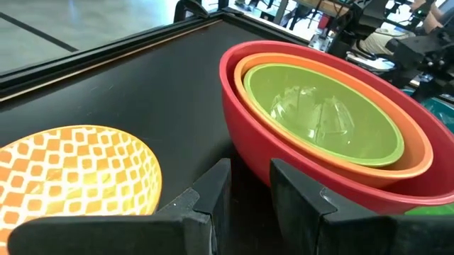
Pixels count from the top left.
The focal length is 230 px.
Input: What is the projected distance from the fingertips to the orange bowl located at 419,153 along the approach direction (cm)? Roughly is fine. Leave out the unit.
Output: 11
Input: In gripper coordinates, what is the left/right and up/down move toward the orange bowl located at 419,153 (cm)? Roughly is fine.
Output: right 18 / down 4
